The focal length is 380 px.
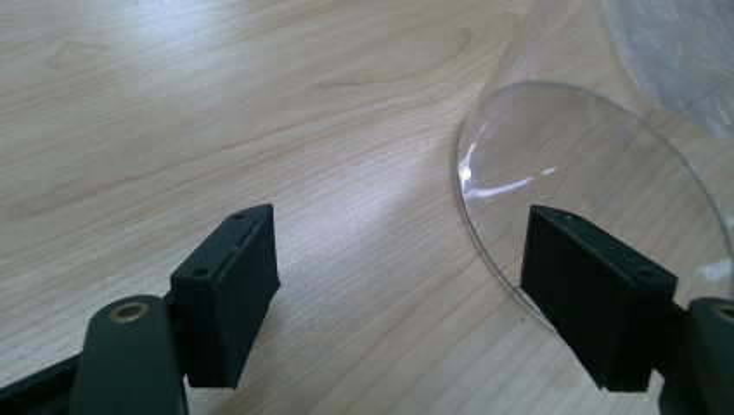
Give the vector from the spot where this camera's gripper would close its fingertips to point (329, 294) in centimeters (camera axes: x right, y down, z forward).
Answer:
(-2.2, 2.2, 1.3)

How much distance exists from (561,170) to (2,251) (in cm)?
21.2

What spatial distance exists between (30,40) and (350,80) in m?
0.125

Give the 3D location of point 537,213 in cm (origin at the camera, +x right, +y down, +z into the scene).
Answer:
(4.3, 0.1, 9.4)

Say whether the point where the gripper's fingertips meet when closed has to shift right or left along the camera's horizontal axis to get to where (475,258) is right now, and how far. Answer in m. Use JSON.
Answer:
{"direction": "right", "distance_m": 0.032}

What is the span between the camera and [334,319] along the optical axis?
0.123 meters

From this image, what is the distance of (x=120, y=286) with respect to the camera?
0.372 ft

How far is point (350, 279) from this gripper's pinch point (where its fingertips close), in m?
0.029

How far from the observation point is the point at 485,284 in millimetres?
141

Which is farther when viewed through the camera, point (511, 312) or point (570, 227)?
point (511, 312)

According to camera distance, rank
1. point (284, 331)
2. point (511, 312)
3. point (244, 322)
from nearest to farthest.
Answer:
point (244, 322) < point (284, 331) < point (511, 312)

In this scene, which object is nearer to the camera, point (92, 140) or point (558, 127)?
point (92, 140)

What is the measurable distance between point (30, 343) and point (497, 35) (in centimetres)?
24.1

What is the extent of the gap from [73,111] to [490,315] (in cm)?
16.8

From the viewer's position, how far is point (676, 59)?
245 millimetres

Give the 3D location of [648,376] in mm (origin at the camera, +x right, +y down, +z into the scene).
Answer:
(53, 32, 71)

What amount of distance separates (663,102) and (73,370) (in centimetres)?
28.7

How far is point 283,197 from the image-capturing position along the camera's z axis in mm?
138

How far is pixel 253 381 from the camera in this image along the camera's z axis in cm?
11.0

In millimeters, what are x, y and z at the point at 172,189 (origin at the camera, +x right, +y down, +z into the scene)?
(-68, -6, 130)

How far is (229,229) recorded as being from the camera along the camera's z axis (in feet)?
0.270

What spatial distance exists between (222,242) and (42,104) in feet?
0.371

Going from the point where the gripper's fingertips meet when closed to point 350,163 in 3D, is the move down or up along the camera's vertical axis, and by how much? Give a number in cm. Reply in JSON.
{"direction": "up", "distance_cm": 2.5}

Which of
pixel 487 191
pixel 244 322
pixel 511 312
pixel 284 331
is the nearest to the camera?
pixel 244 322

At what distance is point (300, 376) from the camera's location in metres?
0.114

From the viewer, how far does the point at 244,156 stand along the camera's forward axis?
0.142m
